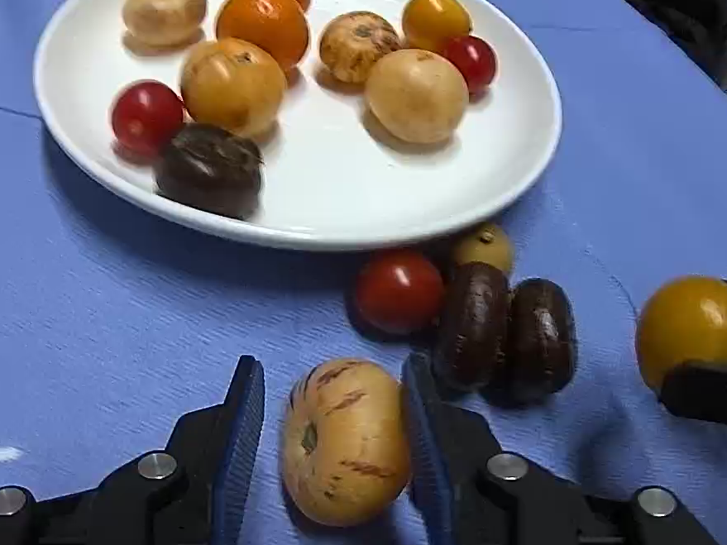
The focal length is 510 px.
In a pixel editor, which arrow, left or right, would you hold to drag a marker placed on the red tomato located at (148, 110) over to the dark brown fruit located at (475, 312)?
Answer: Right
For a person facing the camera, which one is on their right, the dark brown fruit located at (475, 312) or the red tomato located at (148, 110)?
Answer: The red tomato
